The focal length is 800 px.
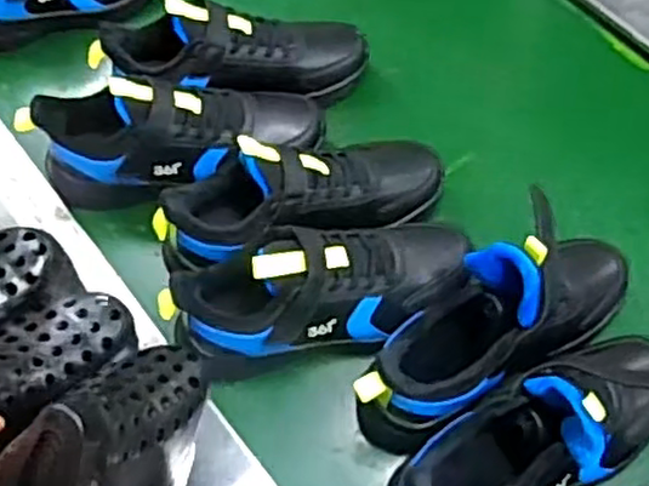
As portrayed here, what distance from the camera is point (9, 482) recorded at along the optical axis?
1.499 ft

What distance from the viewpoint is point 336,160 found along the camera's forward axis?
718 mm

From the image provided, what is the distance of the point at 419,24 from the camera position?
90.6 cm

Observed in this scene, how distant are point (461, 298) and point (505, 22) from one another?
39.9 centimetres

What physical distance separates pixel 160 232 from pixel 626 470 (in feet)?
1.467

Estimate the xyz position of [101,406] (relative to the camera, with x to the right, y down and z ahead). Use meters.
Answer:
(-0.121, 0.089, 0.435)

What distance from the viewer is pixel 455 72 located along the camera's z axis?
872mm

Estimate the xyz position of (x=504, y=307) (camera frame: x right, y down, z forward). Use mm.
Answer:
(140, 50, 623)

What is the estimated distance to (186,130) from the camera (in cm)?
73.7

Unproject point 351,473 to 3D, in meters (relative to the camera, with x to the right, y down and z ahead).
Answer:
(0.023, 0.200, 0.694)

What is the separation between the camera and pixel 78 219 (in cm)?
79.2

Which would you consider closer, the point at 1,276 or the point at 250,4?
the point at 1,276

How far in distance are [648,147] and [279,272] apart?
0.414 metres

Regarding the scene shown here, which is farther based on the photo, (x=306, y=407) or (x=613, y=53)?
(x=613, y=53)

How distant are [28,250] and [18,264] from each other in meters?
0.014

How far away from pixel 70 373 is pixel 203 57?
1.098 feet

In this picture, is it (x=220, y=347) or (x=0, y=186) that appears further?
(x=0, y=186)

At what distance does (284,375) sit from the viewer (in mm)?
730

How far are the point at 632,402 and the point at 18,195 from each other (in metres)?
0.590

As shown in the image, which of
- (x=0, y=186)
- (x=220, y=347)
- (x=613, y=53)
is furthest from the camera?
(x=613, y=53)

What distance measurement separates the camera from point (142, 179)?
0.755m

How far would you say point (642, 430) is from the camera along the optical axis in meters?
0.629

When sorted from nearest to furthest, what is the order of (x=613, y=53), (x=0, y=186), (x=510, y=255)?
(x=510, y=255) → (x=0, y=186) → (x=613, y=53)
